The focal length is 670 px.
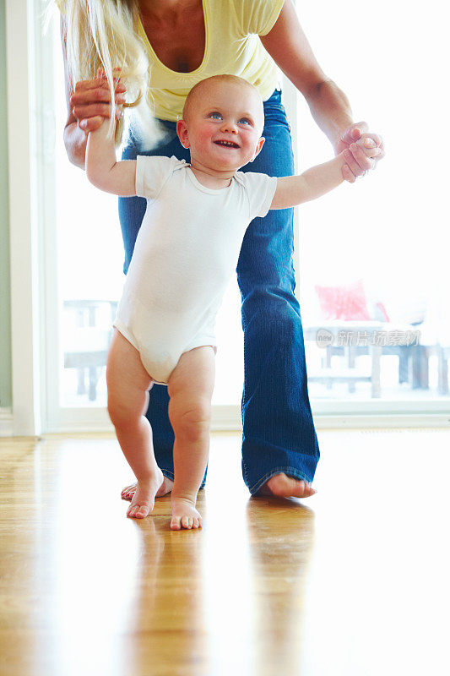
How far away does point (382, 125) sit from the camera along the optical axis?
241 centimetres

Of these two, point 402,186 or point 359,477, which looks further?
point 402,186

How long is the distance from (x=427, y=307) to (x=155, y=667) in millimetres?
2059

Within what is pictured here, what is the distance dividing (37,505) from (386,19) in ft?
6.87

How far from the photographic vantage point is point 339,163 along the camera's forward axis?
1.08 metres

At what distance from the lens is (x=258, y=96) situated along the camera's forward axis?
3.55 feet

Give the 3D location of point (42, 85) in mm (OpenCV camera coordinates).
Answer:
(-627, -866, 2299)

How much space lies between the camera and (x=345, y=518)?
1.05 meters

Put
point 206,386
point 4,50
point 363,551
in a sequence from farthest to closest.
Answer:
1. point 4,50
2. point 206,386
3. point 363,551

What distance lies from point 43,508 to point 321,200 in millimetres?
1613

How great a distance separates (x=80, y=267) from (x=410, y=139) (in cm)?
127

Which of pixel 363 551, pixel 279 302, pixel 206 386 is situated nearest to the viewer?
pixel 363 551

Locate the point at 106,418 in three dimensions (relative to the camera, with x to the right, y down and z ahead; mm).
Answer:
(-401, 274, 2270)

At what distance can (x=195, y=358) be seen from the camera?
1.04 metres

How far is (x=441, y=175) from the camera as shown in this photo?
242 centimetres

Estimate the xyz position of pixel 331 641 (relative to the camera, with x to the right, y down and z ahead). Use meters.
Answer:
(0.10, 0.28, 0.61)

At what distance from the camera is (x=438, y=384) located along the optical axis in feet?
7.93

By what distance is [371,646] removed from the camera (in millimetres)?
604

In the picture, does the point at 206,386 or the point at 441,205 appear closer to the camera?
the point at 206,386

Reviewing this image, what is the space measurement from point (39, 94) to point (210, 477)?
1.56 metres

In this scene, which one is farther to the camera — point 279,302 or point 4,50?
point 4,50

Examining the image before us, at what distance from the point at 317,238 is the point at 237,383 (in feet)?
1.92

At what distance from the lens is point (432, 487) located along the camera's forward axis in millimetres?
1288
